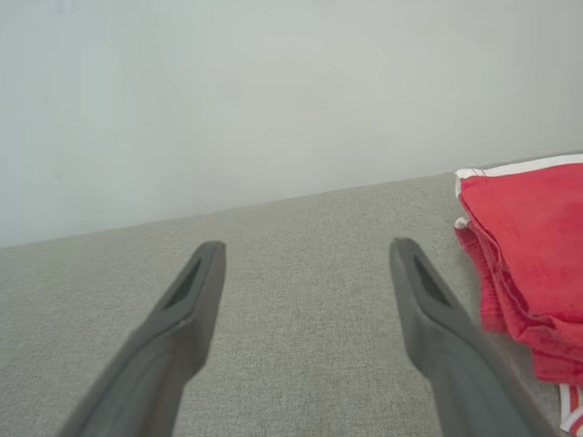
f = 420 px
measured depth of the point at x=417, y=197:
40.2cm
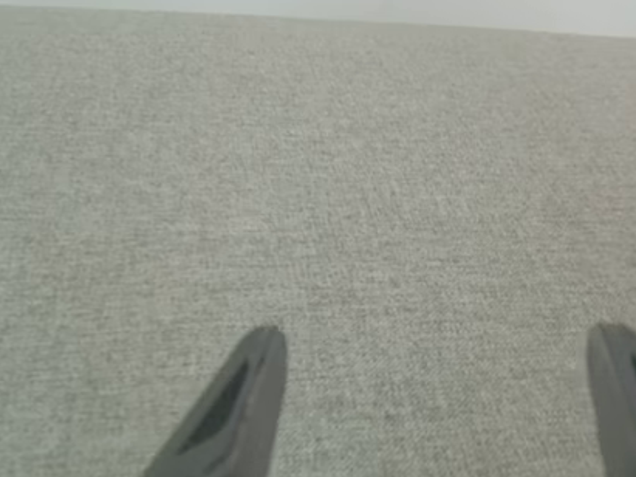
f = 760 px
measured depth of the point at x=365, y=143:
23.8cm
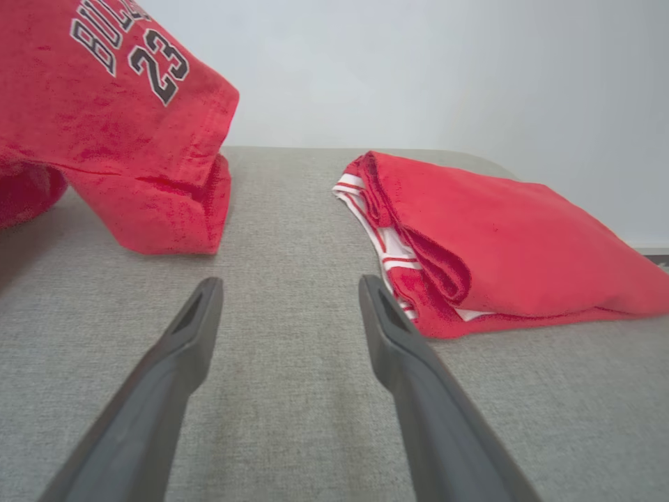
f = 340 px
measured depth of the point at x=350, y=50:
52.9cm
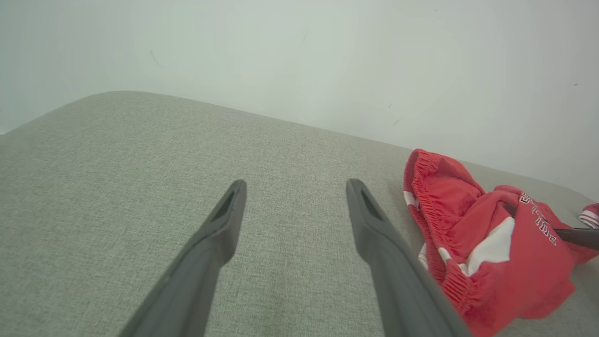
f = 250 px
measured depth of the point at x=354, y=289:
19.3cm
